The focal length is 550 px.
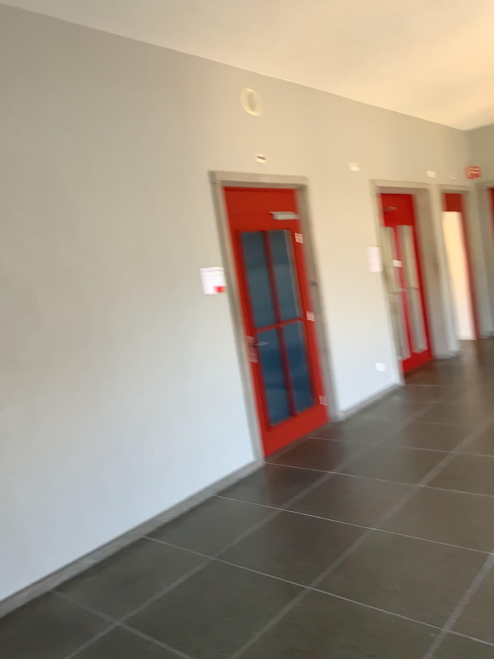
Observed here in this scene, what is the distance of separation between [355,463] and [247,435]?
90 cm

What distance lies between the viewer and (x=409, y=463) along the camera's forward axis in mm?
4164

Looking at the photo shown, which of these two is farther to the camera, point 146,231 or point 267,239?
point 267,239

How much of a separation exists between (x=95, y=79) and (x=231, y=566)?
123 inches

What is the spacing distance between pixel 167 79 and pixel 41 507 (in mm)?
3066

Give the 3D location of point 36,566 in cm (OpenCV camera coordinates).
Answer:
(-119, 138, 312)

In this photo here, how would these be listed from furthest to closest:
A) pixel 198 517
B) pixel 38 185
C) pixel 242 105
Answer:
pixel 242 105 > pixel 198 517 > pixel 38 185

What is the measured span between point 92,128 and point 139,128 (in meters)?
0.39

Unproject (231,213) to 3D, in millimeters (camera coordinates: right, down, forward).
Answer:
(-118, -904, 4578)

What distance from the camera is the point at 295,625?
97.3 inches

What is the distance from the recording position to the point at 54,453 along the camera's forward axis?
323cm

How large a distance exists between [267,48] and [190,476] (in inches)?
133

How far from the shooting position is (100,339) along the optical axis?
11.6 ft

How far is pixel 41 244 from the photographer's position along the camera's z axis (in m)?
3.25

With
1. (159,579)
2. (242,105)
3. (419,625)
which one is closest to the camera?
(419,625)

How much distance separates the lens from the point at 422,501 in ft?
11.5

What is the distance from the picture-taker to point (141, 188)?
3848 mm

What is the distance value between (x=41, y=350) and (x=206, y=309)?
55.3 inches

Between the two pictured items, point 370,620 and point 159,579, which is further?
point 159,579

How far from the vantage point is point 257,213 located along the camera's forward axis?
4.86 meters

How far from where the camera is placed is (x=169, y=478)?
388cm

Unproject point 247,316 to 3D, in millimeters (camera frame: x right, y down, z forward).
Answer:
(10, -48, 4625)

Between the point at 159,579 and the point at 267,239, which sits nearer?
the point at 159,579
